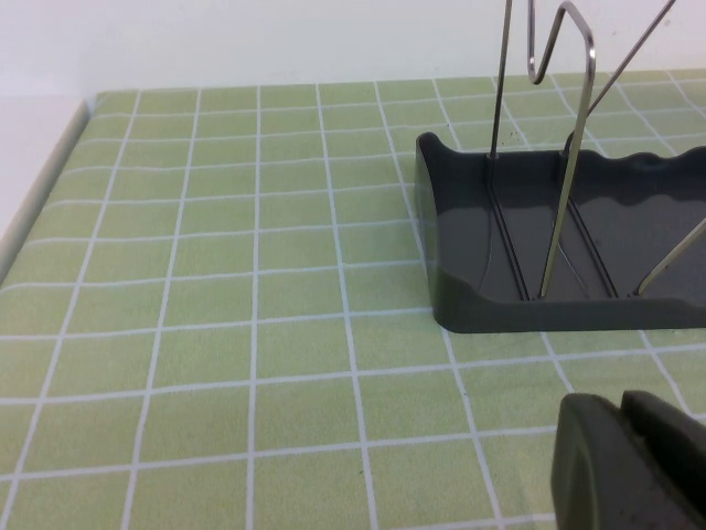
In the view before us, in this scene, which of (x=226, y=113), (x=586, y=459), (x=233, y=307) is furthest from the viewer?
(x=226, y=113)

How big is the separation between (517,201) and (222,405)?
0.800 feet

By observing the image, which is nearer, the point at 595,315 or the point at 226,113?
the point at 595,315

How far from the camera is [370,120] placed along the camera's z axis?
53.9 centimetres

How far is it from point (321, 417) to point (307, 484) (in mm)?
35

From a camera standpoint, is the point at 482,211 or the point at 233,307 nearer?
the point at 233,307

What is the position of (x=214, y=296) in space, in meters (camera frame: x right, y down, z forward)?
(-0.077, 0.014, 0.381)

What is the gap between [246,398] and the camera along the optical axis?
32.4cm

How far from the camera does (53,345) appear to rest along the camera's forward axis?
1.164 ft

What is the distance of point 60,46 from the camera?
55.7 cm

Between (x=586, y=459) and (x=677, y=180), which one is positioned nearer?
(x=586, y=459)

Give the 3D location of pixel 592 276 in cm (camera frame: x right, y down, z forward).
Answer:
(14.2, 0.2, 38.9)

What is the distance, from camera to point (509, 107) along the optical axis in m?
0.550

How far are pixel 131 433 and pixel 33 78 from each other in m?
0.395

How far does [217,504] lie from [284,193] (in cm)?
23.5

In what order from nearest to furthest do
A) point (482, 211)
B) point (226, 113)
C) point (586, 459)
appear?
point (586, 459)
point (482, 211)
point (226, 113)

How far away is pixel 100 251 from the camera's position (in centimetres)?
41.5

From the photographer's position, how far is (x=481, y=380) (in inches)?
12.94

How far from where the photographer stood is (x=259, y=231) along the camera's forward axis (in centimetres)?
42.8

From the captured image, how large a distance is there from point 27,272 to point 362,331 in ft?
0.678

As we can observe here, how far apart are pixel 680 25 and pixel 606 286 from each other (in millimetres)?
320

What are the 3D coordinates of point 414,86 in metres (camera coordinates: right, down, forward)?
(0.057, -0.163, 0.584)

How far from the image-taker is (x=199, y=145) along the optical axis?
51.3 cm
